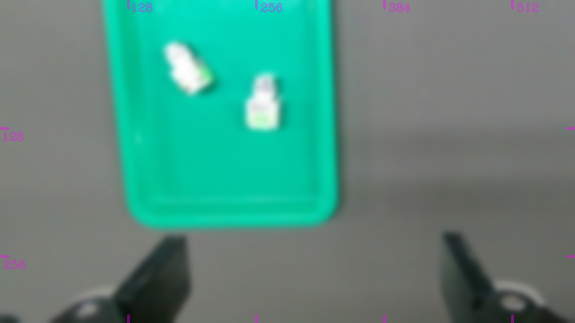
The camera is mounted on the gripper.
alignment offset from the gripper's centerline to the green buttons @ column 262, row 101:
Left by 8.6 cm; up by 2.8 cm.
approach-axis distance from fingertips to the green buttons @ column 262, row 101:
35.9 cm.
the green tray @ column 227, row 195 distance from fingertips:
43.1 cm.
